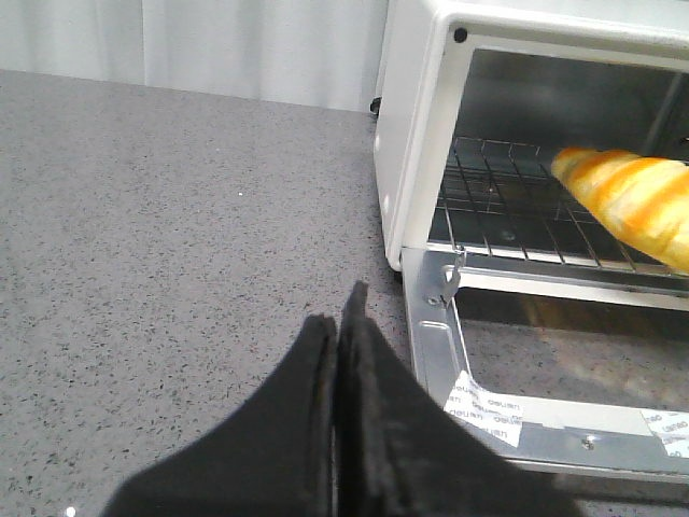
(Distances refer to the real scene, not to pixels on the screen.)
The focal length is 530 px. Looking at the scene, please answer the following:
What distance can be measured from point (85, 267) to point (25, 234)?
69 millimetres

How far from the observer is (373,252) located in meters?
0.447

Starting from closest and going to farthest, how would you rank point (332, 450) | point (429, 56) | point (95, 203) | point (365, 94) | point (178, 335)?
1. point (332, 450)
2. point (429, 56)
3. point (178, 335)
4. point (95, 203)
5. point (365, 94)

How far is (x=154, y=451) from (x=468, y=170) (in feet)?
1.255

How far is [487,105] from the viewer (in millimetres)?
571

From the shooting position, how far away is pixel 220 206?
0.483 m

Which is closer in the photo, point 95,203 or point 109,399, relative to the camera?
point 109,399

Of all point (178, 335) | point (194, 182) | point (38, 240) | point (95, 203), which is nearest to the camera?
point (178, 335)

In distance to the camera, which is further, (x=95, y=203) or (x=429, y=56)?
(x=95, y=203)

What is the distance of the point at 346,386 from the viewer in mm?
103

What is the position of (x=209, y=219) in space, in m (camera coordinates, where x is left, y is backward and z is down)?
(0.119, -0.461, -0.013)

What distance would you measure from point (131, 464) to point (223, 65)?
0.571 meters

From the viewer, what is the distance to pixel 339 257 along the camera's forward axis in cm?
43.4

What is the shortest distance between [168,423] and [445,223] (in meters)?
0.250

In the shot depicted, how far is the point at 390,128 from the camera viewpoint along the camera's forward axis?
1.459 ft

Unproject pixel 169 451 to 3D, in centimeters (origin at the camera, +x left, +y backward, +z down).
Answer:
(9.0, -27.1, 11.1)

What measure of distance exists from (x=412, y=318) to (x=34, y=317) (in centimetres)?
24.0

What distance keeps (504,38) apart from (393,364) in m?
0.254

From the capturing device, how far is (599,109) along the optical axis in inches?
22.17

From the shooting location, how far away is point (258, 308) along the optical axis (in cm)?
37.1

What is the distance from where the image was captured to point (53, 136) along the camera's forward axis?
56.4 centimetres

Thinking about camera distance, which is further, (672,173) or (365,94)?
(365,94)

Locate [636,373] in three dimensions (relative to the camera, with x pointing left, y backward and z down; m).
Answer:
(-0.196, -0.357, 0.093)
